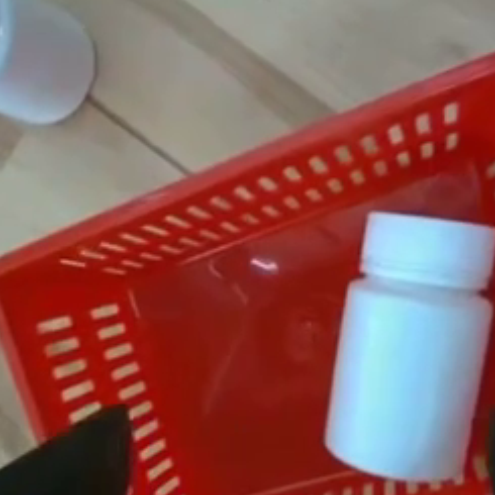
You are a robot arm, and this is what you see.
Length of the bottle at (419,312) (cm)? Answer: 6.9
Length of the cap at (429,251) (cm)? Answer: 3.3
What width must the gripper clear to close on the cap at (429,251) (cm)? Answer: 1.6
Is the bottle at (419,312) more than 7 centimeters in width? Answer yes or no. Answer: no
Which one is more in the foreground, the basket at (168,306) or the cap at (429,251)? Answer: cap
